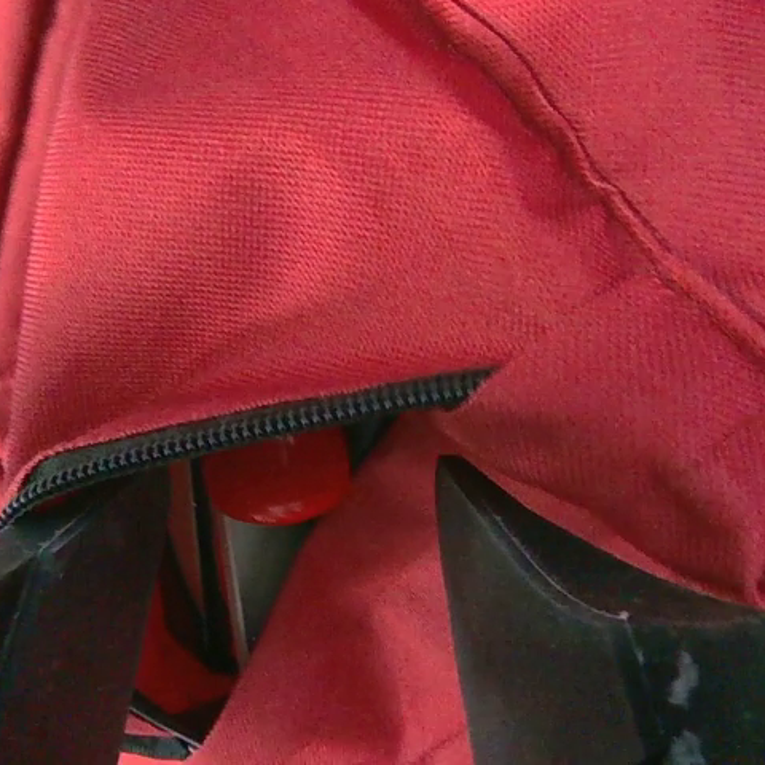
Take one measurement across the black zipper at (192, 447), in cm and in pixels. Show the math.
Actual span ≈ 7.9 cm
Edge pixels: (18, 495), (479, 369)
Span in pixels = √((479 - 18)² + (495 - 369)²) = 478 px
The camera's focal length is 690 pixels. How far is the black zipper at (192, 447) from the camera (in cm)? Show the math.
Distance = focal length × actual span / span in pixels = 690 × 7.9 / 478 = 11.4 cm
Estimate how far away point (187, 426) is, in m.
0.119
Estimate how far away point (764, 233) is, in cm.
11.8
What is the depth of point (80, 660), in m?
0.098
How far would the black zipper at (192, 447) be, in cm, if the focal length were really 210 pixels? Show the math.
Distance = focal length × actual span / span in pixels = 210 × 7.9 / 478 = 3.5 cm
